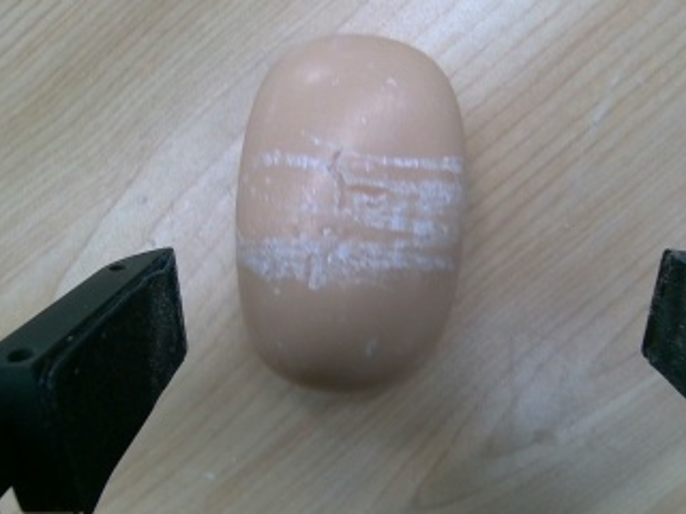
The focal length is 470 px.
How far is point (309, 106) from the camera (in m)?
0.11
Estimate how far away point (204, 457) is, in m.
0.14
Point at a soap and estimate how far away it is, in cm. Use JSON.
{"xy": [350, 202], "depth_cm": 10.7}
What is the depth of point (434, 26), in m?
0.13
